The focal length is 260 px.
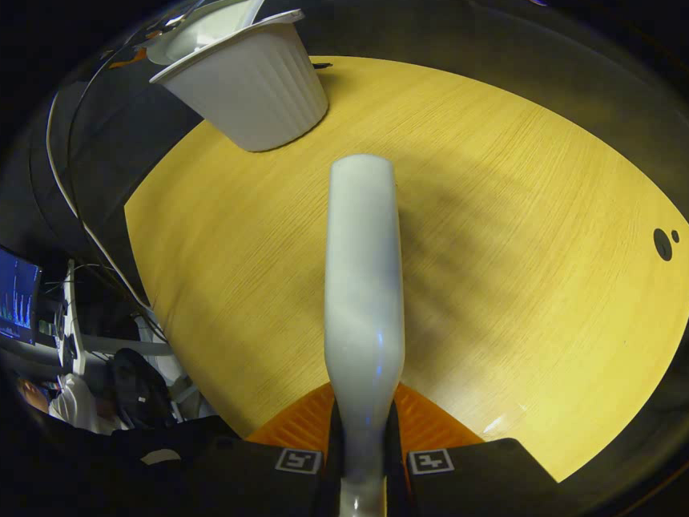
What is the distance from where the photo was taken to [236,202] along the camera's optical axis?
1.134 feet

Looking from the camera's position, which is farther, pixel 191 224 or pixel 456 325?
pixel 191 224

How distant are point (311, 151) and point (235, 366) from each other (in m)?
0.345

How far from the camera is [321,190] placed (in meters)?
0.309

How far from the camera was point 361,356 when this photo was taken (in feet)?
0.314

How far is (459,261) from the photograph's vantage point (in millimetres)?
242

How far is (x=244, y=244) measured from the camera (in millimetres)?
319

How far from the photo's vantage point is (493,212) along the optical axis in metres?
0.245

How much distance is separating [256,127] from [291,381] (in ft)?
1.231

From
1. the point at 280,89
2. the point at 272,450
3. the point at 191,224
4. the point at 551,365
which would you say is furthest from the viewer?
the point at 191,224

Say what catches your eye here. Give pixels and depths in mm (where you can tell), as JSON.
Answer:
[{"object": "desktop", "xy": [528, 262], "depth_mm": 220}, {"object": "broom", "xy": [364, 286], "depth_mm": 105}, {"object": "ribbed garbage bin", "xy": [247, 86]}, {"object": "dustpan", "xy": [207, 26]}]

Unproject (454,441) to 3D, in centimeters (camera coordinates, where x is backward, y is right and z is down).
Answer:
(-7.0, 4.3, 8.2)

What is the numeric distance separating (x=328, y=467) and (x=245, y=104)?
14.76 inches

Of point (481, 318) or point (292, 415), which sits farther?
point (481, 318)

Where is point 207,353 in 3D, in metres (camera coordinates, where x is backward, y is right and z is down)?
(-0.295, -0.192, 0.144)

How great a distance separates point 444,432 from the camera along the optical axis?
7.7 cm

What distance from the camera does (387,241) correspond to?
11.5 centimetres

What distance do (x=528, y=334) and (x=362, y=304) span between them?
8.32 inches
